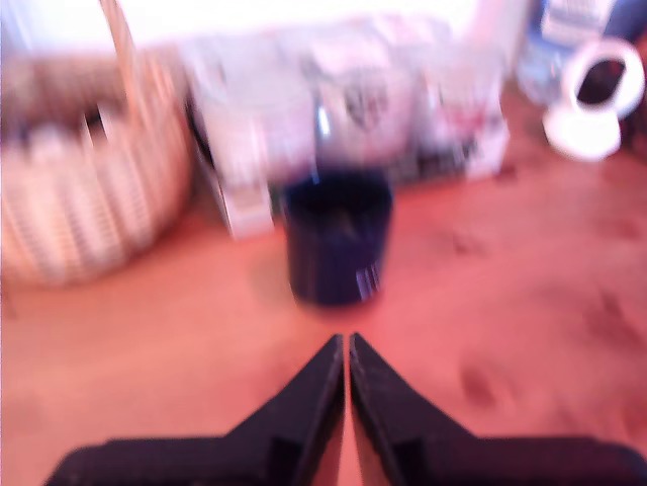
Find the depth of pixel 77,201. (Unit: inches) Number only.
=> 12.9
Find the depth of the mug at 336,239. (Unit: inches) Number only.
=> 11.6
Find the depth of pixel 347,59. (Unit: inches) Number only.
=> 17.4
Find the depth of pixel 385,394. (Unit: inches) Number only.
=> 3.7
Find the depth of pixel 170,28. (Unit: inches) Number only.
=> 21.1
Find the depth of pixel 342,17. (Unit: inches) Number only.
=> 23.2
